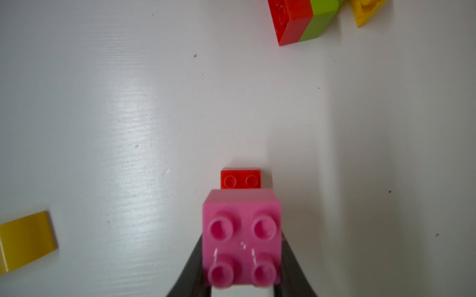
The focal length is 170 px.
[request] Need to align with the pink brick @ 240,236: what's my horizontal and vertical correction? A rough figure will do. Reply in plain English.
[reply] 0 centimeters right and 2 centimeters up in the tool frame.
